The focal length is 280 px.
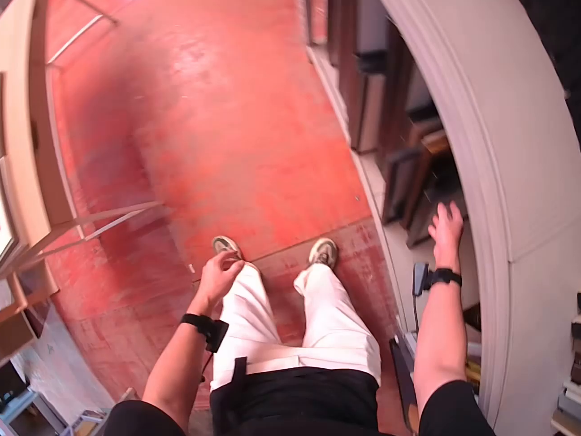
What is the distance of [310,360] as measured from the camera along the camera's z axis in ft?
1.755

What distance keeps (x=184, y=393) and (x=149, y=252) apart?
118.3 centimetres

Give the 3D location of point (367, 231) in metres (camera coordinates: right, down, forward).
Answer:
(0.362, 0.062, 1.264)

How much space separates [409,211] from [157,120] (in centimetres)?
126.2

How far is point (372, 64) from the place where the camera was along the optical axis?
53.2cm

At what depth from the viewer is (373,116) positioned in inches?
28.39

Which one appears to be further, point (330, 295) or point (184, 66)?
point (184, 66)

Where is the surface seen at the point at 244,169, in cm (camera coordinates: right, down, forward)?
(-21.6, -22.9, 127.0)

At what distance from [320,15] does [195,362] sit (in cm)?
98.8

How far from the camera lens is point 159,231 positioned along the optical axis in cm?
135.4

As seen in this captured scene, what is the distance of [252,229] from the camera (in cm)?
130.4

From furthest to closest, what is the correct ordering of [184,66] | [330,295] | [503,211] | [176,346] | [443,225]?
[184,66], [330,295], [443,225], [176,346], [503,211]

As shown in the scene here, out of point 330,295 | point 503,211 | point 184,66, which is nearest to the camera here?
point 503,211

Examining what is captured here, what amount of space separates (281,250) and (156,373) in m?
0.974

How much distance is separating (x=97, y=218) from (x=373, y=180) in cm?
150.9

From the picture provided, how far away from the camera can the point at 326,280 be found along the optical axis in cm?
93.3

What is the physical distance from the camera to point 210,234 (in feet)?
4.312

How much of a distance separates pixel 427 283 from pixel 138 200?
4.554 ft

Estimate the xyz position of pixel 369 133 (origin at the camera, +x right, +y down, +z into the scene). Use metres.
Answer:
(0.248, -0.266, 0.822)

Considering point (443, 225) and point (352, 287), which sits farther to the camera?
point (352, 287)

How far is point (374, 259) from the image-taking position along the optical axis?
50.31 inches

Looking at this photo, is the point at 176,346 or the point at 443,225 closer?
the point at 176,346

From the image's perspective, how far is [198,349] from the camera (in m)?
0.424
